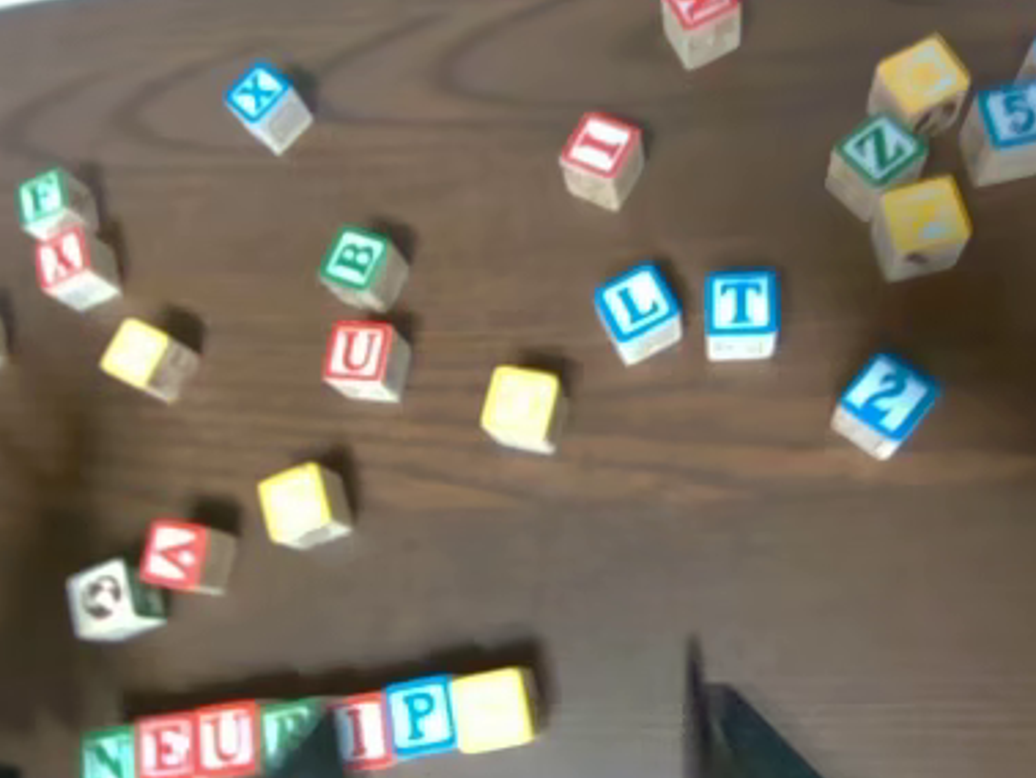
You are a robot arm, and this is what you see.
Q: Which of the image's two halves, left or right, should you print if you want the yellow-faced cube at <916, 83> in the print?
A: Right.
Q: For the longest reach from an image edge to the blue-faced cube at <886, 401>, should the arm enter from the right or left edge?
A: Left.
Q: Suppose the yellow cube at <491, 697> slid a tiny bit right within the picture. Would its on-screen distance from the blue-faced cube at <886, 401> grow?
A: No.
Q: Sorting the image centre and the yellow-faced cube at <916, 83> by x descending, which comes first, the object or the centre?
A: The object.
